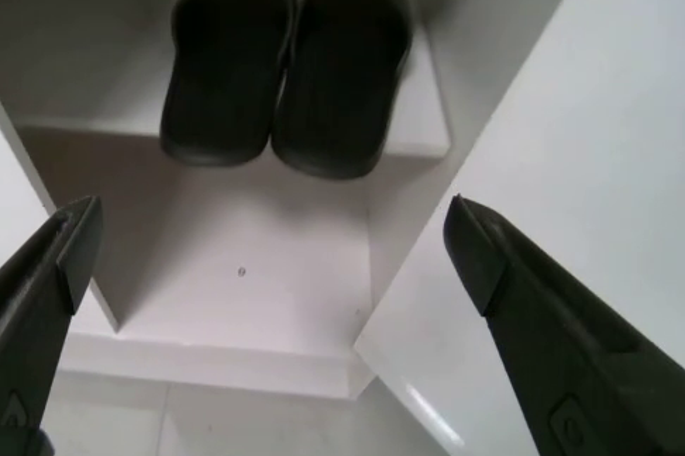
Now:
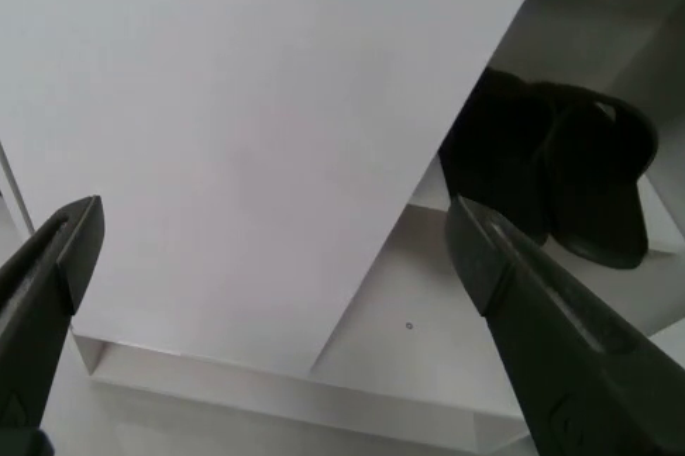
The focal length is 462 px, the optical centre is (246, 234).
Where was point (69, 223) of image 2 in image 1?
on the gripper
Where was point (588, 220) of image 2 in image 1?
[314, 127]
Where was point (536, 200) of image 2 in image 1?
[258, 110]
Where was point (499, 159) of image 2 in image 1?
[227, 67]
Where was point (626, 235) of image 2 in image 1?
[358, 141]
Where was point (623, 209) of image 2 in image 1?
[363, 110]
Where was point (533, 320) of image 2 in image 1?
on the gripper
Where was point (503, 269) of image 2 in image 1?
on the gripper
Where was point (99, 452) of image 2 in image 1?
out of view
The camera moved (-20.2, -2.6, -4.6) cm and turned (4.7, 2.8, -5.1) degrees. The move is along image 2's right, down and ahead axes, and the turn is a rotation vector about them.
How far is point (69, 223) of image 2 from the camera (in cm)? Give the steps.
In image 1: it moves with the camera, so can't triangulate
Depth by eye ≈ 10.8 cm
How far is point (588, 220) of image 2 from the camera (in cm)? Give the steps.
In image 1: (314, 127)
Lens distortion: small
With the camera's turn undone = (314, 127) rotated by (-4.7, -2.8, 5.1) degrees = (298, 172)
Disparity in x = 298 − 588 = -290 px
Pixels from centre = 298 − 246 = 52 px
Depth = (focal length × move right − pixels from centre × move ahead) / disparity = (462 × (-20.2) − 52 × (-4.6)) / (-290) = (-9332.4 − (-239.2)) / (-290) = -9093.2 / (-290) = 31.4 cm
